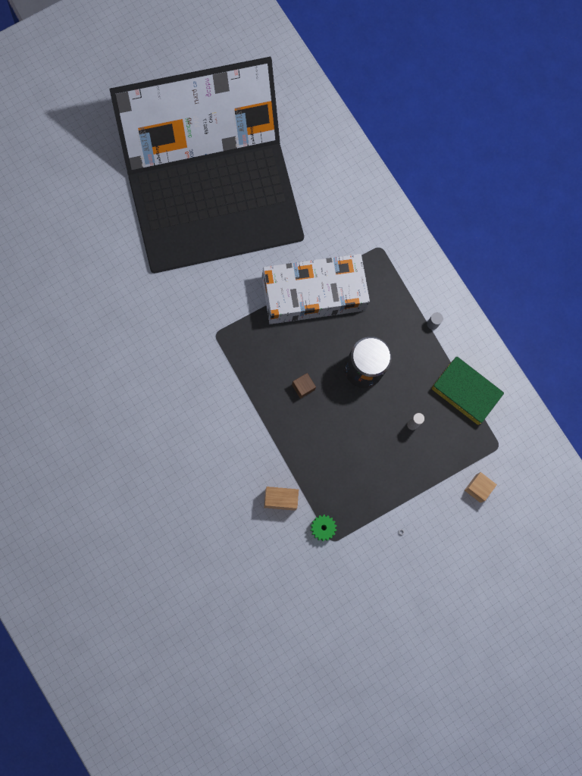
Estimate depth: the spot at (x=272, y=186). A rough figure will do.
7 feet
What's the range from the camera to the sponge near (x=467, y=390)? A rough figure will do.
7 feet
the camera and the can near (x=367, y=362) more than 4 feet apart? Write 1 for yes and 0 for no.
1
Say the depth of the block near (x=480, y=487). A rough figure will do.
7 feet
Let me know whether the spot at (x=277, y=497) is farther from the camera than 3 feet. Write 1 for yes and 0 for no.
1
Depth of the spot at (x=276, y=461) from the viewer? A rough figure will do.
7 feet
